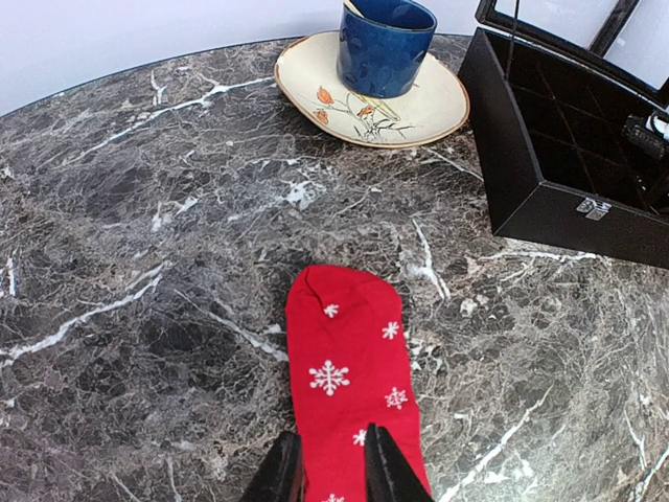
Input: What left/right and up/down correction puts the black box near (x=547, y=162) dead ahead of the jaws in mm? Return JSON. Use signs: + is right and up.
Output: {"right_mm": 212, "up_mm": 44}
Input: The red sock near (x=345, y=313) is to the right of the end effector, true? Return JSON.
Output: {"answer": true}
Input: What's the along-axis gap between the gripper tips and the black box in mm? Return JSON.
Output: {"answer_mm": 244}
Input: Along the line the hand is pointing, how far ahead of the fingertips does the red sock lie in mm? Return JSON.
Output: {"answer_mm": 135}
